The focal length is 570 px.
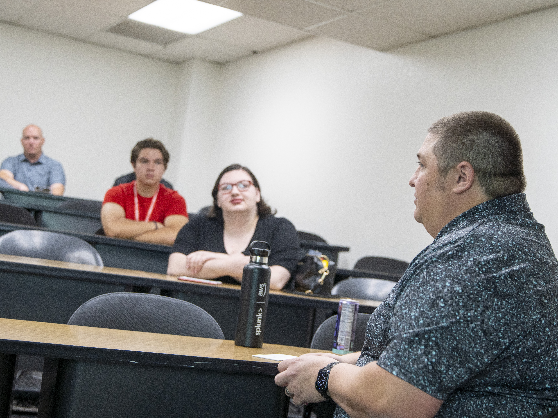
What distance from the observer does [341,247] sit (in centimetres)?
414

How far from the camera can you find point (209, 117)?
7.64 meters

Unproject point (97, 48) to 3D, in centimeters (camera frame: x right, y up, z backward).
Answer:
(-240, 213, -758)

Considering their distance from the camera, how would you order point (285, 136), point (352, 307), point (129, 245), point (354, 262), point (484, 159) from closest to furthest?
point (484, 159), point (352, 307), point (129, 245), point (354, 262), point (285, 136)

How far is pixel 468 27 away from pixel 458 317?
3.98m

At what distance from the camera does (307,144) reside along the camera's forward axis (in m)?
5.97

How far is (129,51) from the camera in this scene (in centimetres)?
767

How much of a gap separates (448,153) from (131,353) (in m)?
0.77

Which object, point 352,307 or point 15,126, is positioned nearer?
point 352,307

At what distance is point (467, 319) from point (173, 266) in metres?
1.87

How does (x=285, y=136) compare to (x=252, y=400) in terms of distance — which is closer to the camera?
(x=252, y=400)

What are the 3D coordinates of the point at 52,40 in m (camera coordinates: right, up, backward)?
(-2.89, 2.15, -7.31)

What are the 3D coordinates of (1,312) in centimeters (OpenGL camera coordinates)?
(-98, -37, -201)

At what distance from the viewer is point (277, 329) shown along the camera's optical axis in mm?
2316

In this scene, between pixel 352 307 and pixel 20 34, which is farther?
pixel 20 34

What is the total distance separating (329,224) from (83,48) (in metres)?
4.24

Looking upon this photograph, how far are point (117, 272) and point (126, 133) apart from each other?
5.93 m

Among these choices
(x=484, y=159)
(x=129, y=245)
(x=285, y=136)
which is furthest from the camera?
(x=285, y=136)

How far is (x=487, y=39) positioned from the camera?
427cm

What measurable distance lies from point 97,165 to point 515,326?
7.23 meters

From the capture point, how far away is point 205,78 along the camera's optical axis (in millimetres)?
7601

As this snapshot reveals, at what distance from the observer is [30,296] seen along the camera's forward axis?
80.7 inches

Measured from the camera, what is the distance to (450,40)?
4.57m
